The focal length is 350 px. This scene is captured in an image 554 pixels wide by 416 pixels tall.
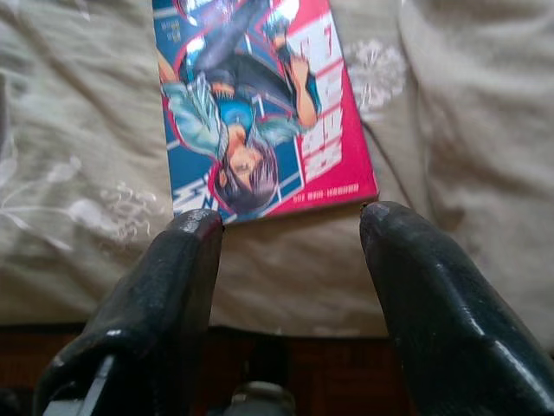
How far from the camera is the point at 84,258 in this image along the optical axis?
0.874 ft

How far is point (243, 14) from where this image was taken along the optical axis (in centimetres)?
27.7

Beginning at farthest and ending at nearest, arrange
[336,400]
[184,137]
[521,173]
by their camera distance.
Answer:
[336,400]
[184,137]
[521,173]

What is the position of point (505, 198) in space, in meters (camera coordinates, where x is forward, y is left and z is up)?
(0.178, -0.119, 0.002)

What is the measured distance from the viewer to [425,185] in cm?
23.1

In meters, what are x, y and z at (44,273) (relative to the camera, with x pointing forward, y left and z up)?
(0.271, 0.182, -0.056)

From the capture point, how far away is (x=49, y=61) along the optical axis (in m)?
0.288

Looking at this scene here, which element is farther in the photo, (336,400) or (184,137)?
(336,400)

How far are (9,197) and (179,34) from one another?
186 mm

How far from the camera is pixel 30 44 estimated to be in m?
0.290

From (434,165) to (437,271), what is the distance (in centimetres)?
17.1

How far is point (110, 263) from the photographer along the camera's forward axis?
266 mm

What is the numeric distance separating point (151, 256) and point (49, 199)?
0.825 feet

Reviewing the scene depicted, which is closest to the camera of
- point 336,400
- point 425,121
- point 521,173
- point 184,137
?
point 521,173

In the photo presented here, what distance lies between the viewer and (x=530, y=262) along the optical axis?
171mm

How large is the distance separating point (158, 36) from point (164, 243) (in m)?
0.265

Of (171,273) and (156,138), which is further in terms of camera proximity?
(156,138)

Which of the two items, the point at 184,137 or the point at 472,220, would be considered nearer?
the point at 472,220

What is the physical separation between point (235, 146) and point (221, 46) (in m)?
0.084

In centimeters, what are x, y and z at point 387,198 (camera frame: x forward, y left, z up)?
(24.4, -7.9, 0.4)

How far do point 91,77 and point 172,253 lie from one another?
0.910 feet

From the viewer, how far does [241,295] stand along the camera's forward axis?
0.886 feet

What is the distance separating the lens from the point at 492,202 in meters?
0.183
